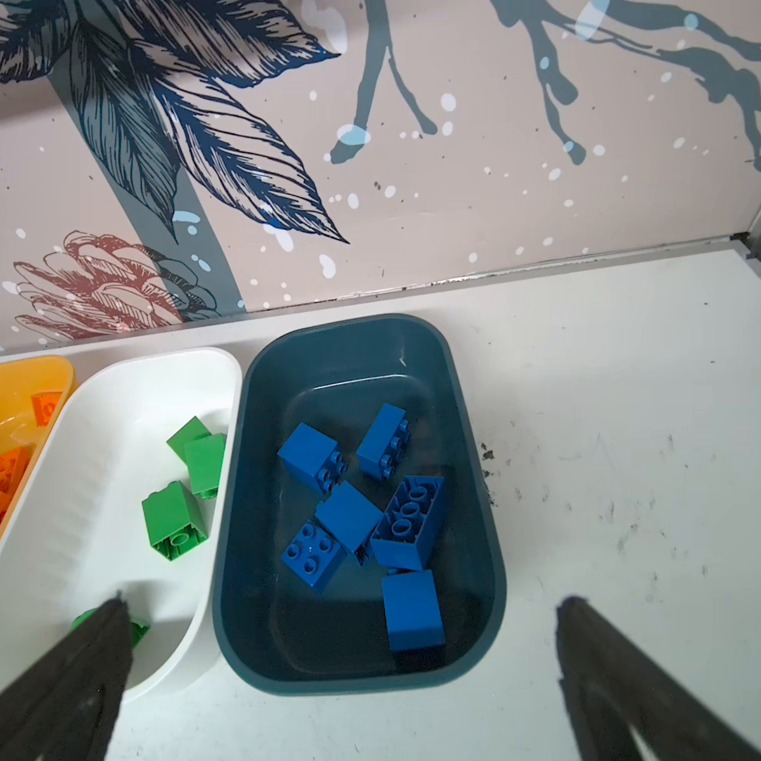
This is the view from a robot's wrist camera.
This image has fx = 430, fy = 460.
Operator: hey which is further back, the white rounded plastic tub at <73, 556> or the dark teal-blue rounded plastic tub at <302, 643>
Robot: white rounded plastic tub
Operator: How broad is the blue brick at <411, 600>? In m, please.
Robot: 0.032
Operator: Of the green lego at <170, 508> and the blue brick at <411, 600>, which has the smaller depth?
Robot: blue brick
